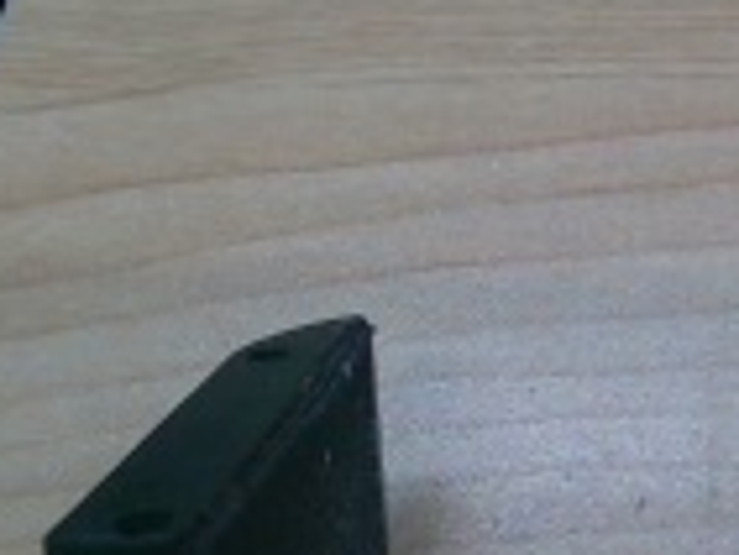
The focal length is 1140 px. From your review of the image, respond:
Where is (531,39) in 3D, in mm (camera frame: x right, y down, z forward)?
(19, -28, 135)

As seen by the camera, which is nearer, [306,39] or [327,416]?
[327,416]

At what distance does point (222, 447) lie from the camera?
0.075 metres

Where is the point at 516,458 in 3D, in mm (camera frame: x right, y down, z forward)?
(14, 17, 108)

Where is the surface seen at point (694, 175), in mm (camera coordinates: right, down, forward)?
(35, -11, 121)

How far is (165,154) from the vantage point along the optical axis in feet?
0.446

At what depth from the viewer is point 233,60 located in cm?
14.2

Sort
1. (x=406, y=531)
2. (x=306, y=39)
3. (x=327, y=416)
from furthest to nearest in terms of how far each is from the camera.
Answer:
(x=306, y=39)
(x=406, y=531)
(x=327, y=416)

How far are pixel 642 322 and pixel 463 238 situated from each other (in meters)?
0.021

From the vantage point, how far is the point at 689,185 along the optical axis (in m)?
0.120

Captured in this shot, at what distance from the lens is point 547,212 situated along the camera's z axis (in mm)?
122

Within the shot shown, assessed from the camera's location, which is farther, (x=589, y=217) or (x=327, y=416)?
(x=589, y=217)

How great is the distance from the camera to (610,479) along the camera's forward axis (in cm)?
10.5

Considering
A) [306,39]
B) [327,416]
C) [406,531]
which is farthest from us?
[306,39]

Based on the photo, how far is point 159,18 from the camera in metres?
0.148

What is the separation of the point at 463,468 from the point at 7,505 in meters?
0.043

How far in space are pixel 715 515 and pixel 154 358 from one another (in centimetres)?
5.8

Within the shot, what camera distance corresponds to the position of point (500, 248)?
0.396 ft

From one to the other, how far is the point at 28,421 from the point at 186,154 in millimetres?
34

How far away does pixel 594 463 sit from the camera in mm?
106

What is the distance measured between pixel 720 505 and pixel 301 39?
0.246 ft

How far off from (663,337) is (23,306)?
0.066 metres
